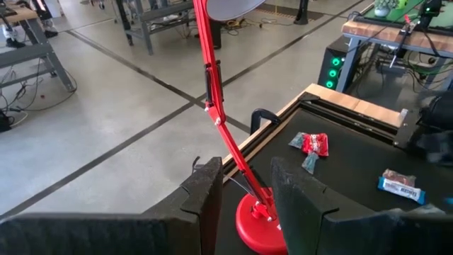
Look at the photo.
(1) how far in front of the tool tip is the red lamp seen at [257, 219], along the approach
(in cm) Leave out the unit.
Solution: 29.4
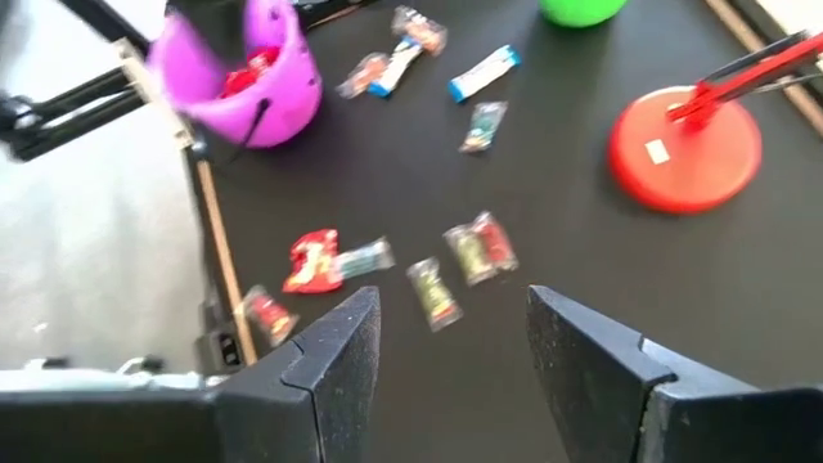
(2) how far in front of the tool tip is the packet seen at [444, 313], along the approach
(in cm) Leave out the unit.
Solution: 31.6
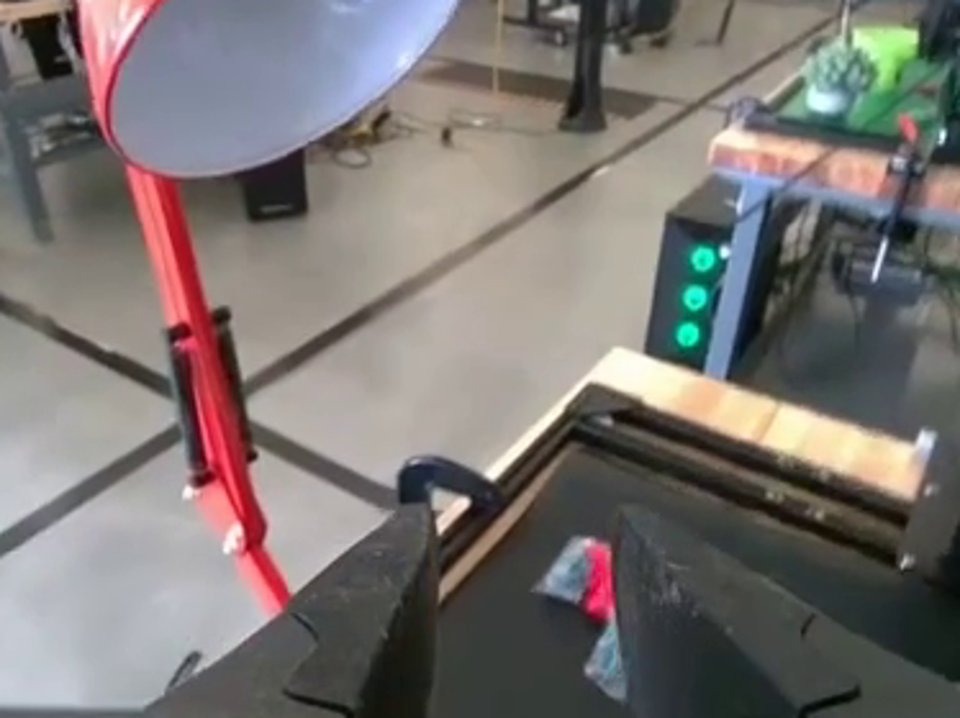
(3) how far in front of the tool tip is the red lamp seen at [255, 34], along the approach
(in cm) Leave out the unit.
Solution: 17.9
